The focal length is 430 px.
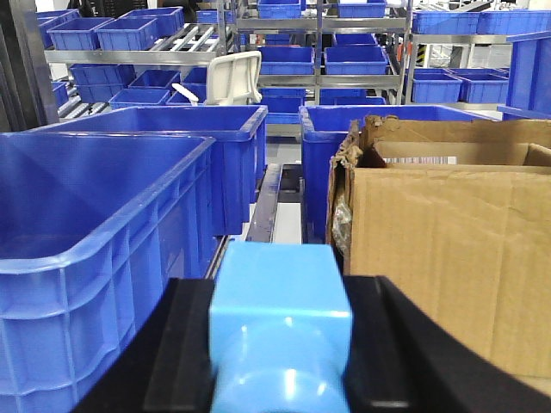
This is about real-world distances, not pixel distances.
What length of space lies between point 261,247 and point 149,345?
1.49 inches

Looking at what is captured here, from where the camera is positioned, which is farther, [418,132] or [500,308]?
[418,132]

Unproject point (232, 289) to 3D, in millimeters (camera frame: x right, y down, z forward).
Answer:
(-10, 21, 92)

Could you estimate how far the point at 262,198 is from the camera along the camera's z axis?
0.77 metres

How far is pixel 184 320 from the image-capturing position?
8.9 centimetres

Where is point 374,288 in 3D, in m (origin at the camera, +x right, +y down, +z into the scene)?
(0.024, 0.023, 0.106)

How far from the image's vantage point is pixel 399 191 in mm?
302

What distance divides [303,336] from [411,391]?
2.2 centimetres

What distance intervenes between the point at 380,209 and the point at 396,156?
27.4 centimetres

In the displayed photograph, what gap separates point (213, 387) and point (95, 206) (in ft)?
1.98

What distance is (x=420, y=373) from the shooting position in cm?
7.7

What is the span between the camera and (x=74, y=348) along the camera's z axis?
0.24 metres

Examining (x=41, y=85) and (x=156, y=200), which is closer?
(x=156, y=200)

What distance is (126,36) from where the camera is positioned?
2529 millimetres

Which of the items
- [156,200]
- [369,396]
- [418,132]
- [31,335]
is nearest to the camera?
[369,396]

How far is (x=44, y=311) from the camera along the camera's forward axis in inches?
8.60

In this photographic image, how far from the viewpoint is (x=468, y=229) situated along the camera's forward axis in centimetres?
30.1

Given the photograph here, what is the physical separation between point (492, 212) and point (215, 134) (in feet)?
1.29

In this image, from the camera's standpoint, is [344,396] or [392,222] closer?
[344,396]

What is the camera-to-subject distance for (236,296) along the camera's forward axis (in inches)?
3.54

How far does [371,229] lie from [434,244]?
0.148 feet

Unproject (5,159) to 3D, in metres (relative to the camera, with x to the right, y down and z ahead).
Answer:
(-0.378, -0.048, 0.595)

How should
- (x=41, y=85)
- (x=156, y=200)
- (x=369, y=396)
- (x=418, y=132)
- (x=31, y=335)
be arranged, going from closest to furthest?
(x=369, y=396) → (x=31, y=335) → (x=156, y=200) → (x=418, y=132) → (x=41, y=85)
